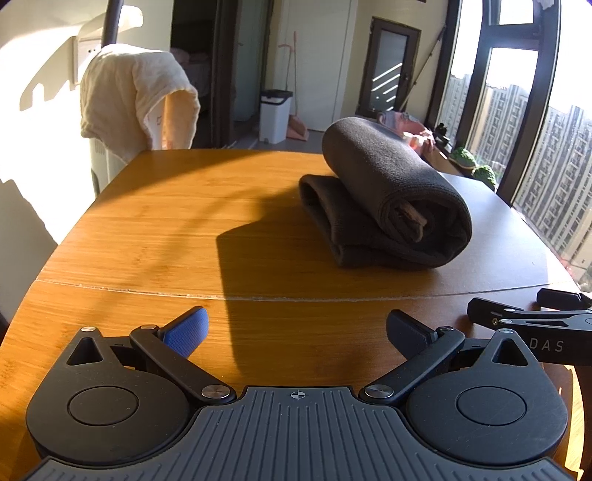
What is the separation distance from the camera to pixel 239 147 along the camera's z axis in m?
1.780

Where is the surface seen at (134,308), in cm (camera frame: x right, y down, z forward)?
(-10.6, 4.2, 15.5)

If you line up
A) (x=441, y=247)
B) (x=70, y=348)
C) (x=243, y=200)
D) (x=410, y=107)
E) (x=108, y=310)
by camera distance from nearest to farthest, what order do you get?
(x=70, y=348) → (x=108, y=310) → (x=441, y=247) → (x=243, y=200) → (x=410, y=107)

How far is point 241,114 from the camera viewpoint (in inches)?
82.89

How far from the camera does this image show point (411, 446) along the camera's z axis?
41 mm

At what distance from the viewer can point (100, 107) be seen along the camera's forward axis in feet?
0.924

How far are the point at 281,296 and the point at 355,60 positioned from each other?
251.5cm

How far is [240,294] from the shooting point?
0.588 ft

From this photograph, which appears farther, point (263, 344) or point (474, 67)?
point (474, 67)

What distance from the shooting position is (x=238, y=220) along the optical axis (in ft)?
0.801

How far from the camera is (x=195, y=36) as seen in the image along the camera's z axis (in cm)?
144.1

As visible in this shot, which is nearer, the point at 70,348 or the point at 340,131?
the point at 70,348

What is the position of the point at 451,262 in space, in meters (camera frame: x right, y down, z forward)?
(0.147, 0.017, 0.234)

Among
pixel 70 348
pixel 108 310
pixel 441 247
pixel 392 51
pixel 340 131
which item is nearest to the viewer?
pixel 70 348

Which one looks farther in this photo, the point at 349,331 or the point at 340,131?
the point at 340,131

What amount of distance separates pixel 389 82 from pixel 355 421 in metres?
2.661

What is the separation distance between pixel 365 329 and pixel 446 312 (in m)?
0.072

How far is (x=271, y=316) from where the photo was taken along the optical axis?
0.169m

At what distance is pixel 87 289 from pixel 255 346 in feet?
0.430

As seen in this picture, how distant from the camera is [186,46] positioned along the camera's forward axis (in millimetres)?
1518

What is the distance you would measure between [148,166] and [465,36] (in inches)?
102.00

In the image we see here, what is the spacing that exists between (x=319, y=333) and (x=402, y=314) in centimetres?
5.8

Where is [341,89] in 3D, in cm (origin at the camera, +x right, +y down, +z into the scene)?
(39.3, -136.4, 215.3)
